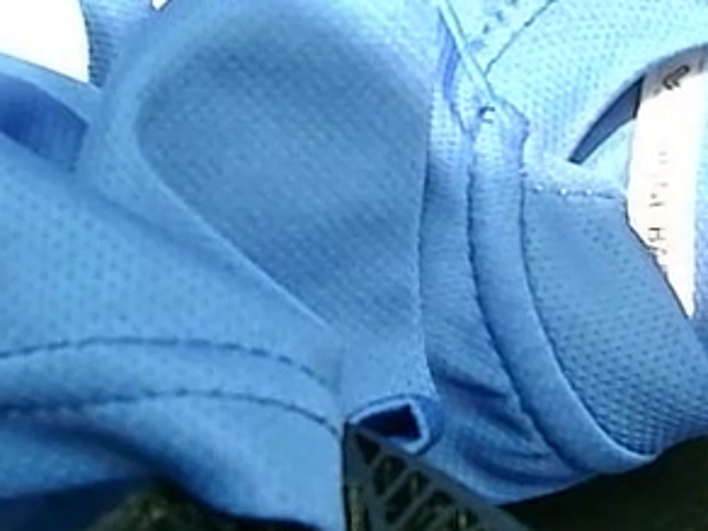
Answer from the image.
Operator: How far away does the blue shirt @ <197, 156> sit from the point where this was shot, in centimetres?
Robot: 13.7
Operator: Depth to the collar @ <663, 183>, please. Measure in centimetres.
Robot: 16.0
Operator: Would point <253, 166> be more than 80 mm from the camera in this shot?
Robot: yes
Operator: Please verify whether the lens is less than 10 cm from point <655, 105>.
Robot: no
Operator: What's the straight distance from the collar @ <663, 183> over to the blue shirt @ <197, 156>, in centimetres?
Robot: 6.8
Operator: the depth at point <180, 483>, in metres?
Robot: 0.118
